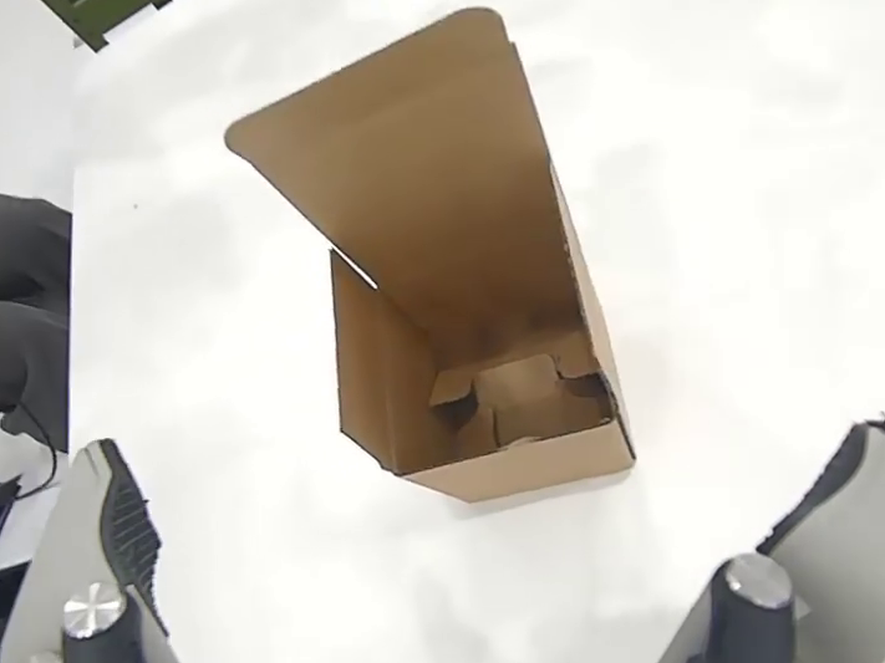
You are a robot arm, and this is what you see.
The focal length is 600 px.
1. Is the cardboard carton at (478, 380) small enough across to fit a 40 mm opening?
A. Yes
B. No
B
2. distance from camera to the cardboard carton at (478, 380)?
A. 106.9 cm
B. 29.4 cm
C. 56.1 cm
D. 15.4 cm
B
